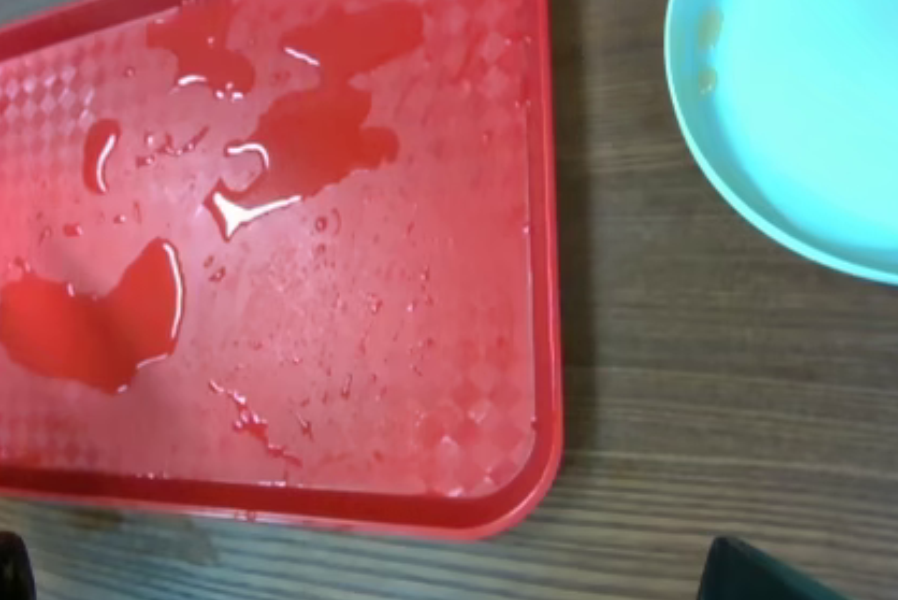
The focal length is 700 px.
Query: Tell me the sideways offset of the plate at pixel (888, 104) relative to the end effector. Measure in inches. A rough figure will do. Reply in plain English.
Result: Roughly 7 inches right for the plate at pixel (888, 104).
